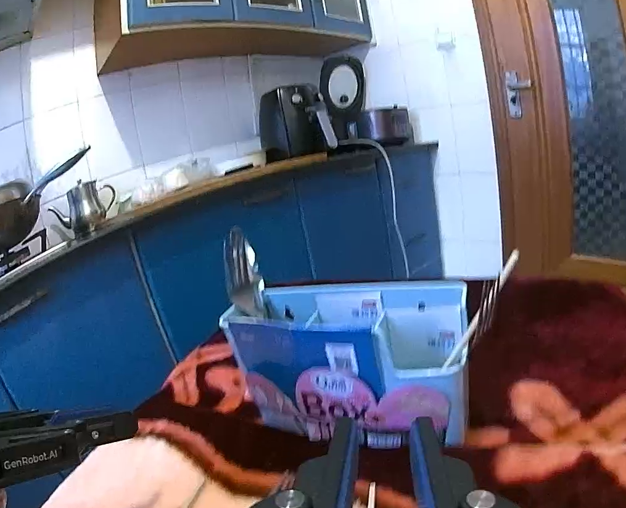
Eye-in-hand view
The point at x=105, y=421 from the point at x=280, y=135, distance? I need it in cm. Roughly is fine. 120 centimetres
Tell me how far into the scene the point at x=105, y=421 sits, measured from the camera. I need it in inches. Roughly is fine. 8 inches
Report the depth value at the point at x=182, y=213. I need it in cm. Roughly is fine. 81 centimetres
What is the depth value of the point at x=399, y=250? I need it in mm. 1415 millimetres
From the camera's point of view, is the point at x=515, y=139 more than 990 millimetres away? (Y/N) Y
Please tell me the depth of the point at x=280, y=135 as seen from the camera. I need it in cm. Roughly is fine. 129 centimetres
